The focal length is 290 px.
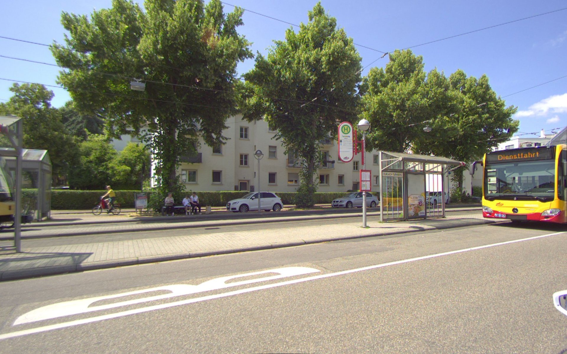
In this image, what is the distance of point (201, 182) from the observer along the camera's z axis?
2932 centimetres

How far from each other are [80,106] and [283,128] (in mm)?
12326

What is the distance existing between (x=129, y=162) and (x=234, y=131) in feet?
54.6

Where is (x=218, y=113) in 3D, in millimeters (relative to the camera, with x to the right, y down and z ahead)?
(-4273, -4042, 18543)

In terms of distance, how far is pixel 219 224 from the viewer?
443 inches

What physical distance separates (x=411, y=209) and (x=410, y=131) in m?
18.5

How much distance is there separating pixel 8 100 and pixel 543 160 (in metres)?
49.6

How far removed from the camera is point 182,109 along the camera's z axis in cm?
1804

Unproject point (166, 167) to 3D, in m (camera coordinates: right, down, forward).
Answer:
(-6.88, -0.66, 16.79)

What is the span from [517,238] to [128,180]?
39905mm

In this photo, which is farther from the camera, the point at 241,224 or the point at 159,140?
the point at 159,140

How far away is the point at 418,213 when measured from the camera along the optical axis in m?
12.5

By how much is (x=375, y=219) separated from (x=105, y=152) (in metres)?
38.8

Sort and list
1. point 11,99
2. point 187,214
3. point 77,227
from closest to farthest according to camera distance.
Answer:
point 77,227
point 187,214
point 11,99

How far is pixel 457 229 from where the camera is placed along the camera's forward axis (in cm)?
987

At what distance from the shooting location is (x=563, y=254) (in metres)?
6.31

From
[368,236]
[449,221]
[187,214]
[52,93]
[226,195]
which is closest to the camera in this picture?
[368,236]

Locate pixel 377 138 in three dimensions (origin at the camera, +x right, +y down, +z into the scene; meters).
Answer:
(8.07, -3.44, 25.49)

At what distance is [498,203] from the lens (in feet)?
37.1

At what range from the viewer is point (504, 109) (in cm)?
2869

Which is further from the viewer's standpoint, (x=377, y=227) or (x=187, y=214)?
(x=187, y=214)

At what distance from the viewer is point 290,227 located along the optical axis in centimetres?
944
